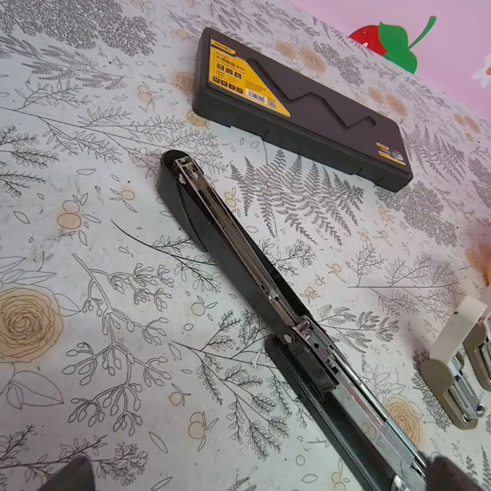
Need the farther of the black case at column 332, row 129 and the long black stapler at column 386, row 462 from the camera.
black case
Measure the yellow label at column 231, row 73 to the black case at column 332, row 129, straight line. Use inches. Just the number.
4.4
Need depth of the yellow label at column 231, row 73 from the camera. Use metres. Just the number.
0.306
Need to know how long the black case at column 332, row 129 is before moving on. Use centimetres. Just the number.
24.9
